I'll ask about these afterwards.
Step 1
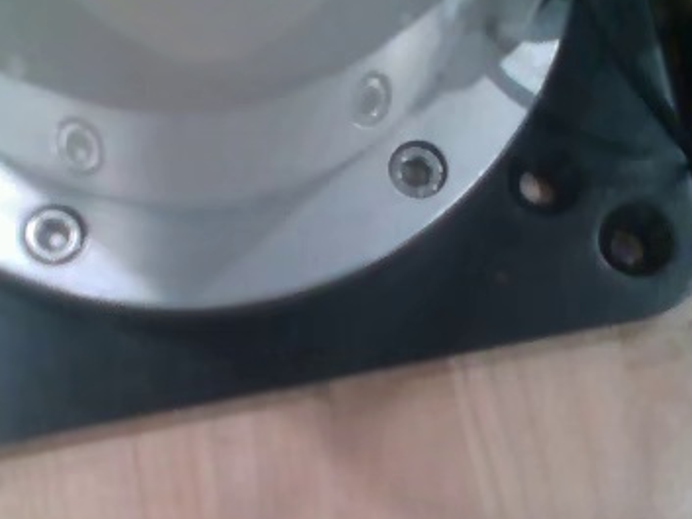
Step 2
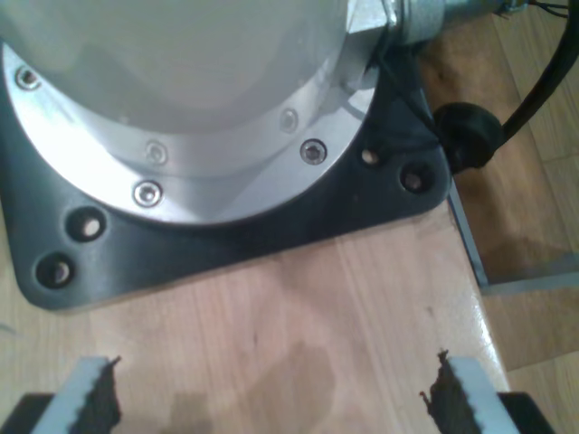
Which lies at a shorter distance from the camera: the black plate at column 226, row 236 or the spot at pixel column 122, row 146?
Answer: The spot at pixel column 122, row 146.
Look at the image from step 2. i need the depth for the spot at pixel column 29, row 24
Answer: About 2.8 inches.
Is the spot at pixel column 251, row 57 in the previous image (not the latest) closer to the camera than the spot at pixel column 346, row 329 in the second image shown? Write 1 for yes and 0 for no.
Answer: 1
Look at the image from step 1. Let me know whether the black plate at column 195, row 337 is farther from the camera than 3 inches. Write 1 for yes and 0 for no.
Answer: 1
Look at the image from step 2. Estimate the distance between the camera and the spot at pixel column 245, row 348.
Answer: About 7.2 inches.
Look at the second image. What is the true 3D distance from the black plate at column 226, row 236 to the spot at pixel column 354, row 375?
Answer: About 2.5 inches.
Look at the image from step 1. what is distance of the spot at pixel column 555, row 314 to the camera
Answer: About 7.4 inches.
